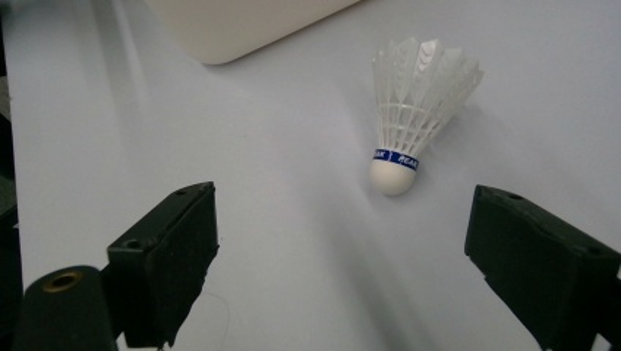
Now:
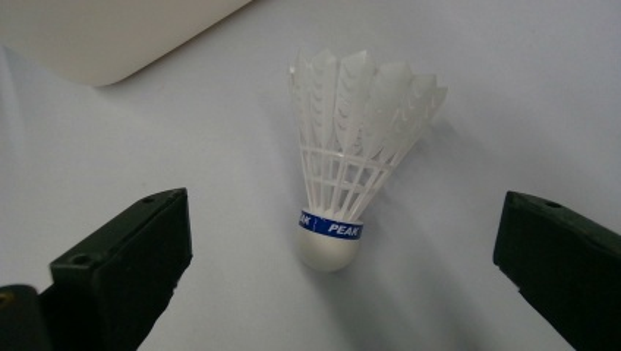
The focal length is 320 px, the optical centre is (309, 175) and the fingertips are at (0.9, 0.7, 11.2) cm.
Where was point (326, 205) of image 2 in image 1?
[397, 144]
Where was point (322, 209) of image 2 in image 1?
[394, 147]
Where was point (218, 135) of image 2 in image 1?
[305, 106]
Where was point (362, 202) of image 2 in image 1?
[421, 144]
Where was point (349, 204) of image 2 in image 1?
[413, 143]
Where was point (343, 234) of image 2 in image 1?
[408, 164]
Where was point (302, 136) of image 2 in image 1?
[384, 97]
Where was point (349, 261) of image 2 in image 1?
[408, 187]
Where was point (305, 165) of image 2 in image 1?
[382, 118]
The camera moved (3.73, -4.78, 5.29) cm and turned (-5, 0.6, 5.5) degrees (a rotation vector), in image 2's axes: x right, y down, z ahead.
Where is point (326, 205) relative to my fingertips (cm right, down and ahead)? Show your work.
Same point in image 1: (397, 144)
Lens distortion: small
Corrected for the turn = (397, 144) rotated by (5, -0.6, -5.5) degrees = (390, 107)
Shift in y = 107 - 205 = -98 px
Pixels from centre = 107 - 175 = -68 px
Depth = (focal length * move down - pixels from centre * move ahead) / shift = (320 * (-4.78) - (-68) * 5.29) / (-98) = (-1529.6 - (-359.72)) / (-98) = -1169.88 / (-98) = 11.9 cm
Right of the camera = (x - centre x) * depth / focal length = (326 - 309) * 11.9 / 320 = 0.6 cm
Down from the camera = (y - centre y) * depth / focal length = (205 - 175) * 11.9 / 320 = 1.1 cm
Offset = (right, down, depth) - fingertips = (0.6, 1.1, 11.9) - (0.9, 0.7, 11.2) = (-0.3, 0.4, 0.7) cm
Between the fingers? yes
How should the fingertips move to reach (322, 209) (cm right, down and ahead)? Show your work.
Same point in image 1: (394, 147)
Lens distortion: small
Corrected for the turn = (394, 147) rotated by (5, -0.6, -5.5) degrees = (387, 111)
Shift in y = 111 - 209 = -98 px
Pixels from centre = 111 - 175 = -64 px
Depth = (focal length * move down - pixels from centre * move ahead) / shift = (320 * (-4.78) - (-64) * 5.29) / (-98) = (-1529.6 - (-338.56)) / (-98) = -1191.04 / (-98) = 12.2 cm
Right of the camera = (x - centre x) * depth / focal length = (322 - 309) * 12.2 / 320 = 0.5 cm
Down from the camera = (y - centre y) * depth / focal length = (209 - 175) * 12.2 / 320 = 1.3 cm
Offset = (right, down, depth) - fingertips = (0.5, 1.3, 12.2) - (0.9, 0.7, 11.2) = (-0.4, 0.6, 1.0) cm
Between the fingers? maybe
